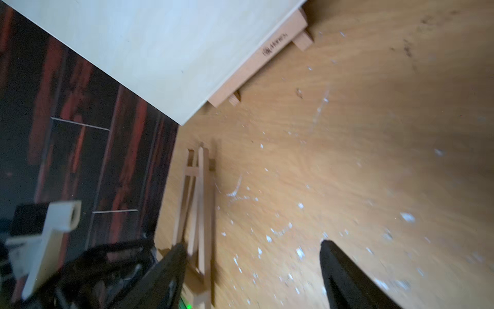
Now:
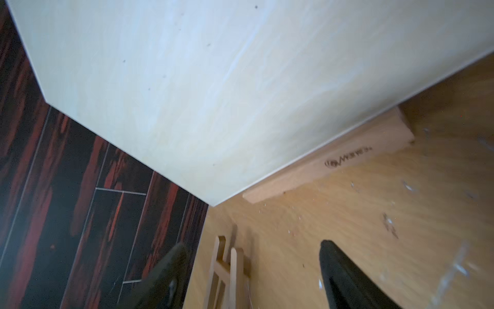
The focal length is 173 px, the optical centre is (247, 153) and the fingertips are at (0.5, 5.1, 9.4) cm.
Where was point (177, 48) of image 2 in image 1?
out of view
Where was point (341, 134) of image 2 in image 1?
[272, 32]
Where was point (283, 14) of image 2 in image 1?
out of view
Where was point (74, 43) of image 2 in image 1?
out of view
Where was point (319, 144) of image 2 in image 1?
[259, 42]
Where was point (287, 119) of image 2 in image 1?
[237, 20]
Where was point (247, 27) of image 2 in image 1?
out of view
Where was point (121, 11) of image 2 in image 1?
out of view
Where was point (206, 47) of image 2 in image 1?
out of view
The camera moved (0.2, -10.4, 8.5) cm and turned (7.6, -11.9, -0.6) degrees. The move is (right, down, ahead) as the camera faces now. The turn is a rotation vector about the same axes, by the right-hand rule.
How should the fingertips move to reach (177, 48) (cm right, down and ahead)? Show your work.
Match in image 1: out of view, so can't triangulate
Estimated depth: about 14.6 cm
Right of the camera: about -6.0 cm
Down from the camera: about -8.3 cm
From the fingertips = (right, down, depth) - fingertips = (-6.0, -8.3, 14.6) - (0.5, 5.1, 9.4) = (-6.5, -13.4, 5.2) cm
If I closed now, would that point be between the fingertips? no
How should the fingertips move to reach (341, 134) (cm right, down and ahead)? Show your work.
Match in image 1: (272, 32)
Lens distortion: small, but non-square pixels can throw off triangulation
Estimated depth: about 15.5 cm
Right of the camera = (x - centre x) * depth / focal length = (341 - 247) * 15.5 / 173 = 8.4 cm
Down from the camera = (y - centre y) * depth / focal length = (134 - 153) * 15.5 / 173 = -1.7 cm
From the fingertips = (right, down, depth) - fingertips = (8.4, -1.7, 15.5) - (0.5, 5.1, 9.4) = (7.9, -6.8, 6.1) cm
If I closed now, would that point be between the fingertips? no
